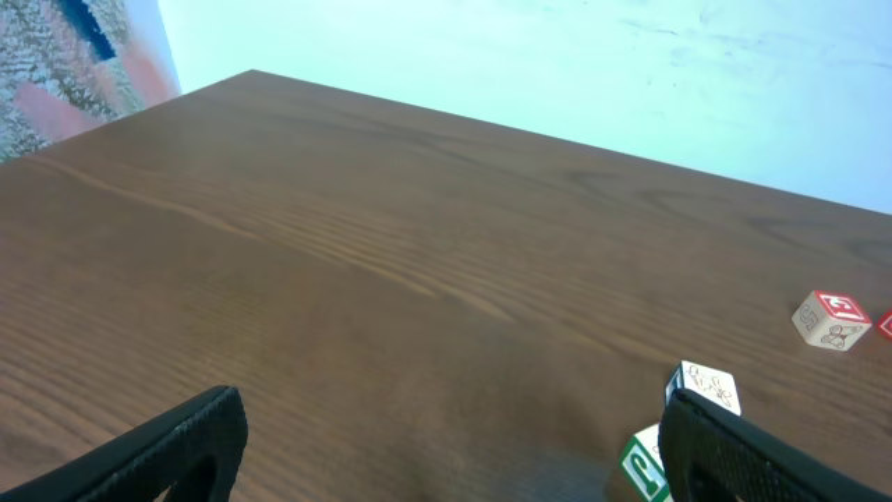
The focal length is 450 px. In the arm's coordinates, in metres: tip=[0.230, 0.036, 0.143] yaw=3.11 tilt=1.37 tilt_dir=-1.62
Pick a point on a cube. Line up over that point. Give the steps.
Cube: at (831, 321)
Going straight down, the gripper lands: below the image
Gap right in the image: about 0.291 m
Gap up in the image: about 0.174 m
Image right, in the arm's axes = (cos(yaw), sin(yaw)) = (cos(3.11), sin(3.11)) = (-1.000, 0.032)
Image up, in the arm's axes = (-sin(yaw), cos(yaw)) = (-0.032, -1.000)
Move = gap right * image right + gap up * image up = 0.291 * (-1.000, 0.032) + 0.174 * (-0.032, -1.000) = (-0.297, -0.165) m
Goal = tip + move = (0.230, 0.036) + (-0.297, -0.165) = (-0.067, -0.129) m
Distance to move = sqrt((-0.297)^2 + (-0.165)^2) = 0.340 m
Already lined up (within 0.02 m)? 0.340 >= 0.02, so no
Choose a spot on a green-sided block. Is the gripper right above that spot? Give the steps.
Green-sided block: at (643, 466)
Going straight down, the gripper lands: below the image
Gap right in the image: about 0.116 m
Gap up in the image: about 0.063 m
Image right, in the arm's axes = (cos(yaw), sin(yaw)) = (cos(3.11), sin(3.11)) = (-1.000, 0.032)
Image up, in the arm's axes = (-sin(yaw), cos(yaw)) = (-0.032, -1.000)
Move = gap right * image right + gap up * image up = 0.116 * (-1.000, 0.032) + 0.063 * (-0.032, -1.000) = (-0.118, -0.059) m
Goal = tip + move = (0.230, 0.036) + (-0.118, -0.059) = (0.112, -0.023) m
Distance to move = sqrt((-0.118)^2 + (-0.059)^2) = 0.132 m
Lined up (within 0.02 m)? 0.132 >= 0.02, so no
